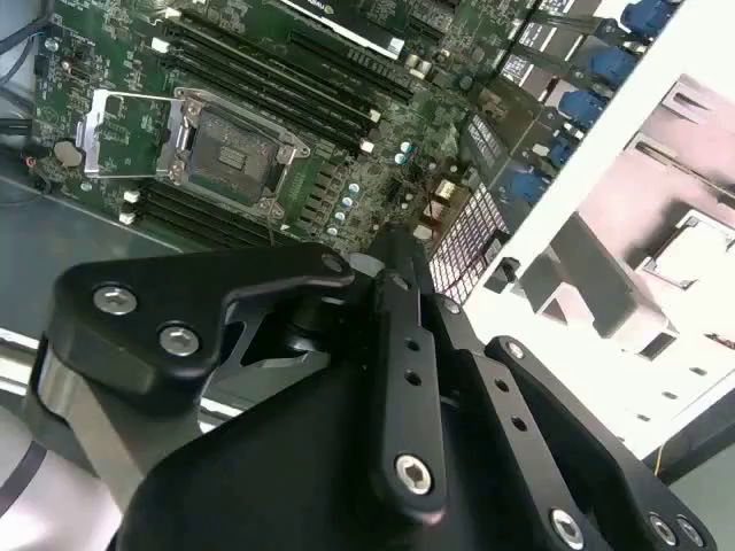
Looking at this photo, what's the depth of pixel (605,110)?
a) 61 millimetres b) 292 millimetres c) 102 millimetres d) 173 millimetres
d)
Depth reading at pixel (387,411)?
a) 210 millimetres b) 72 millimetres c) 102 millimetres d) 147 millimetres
b)
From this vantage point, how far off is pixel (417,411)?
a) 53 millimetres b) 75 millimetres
b)
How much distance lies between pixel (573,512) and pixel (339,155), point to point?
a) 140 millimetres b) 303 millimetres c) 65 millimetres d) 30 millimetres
b)
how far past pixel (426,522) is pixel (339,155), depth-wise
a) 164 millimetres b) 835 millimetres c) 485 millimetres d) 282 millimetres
d)
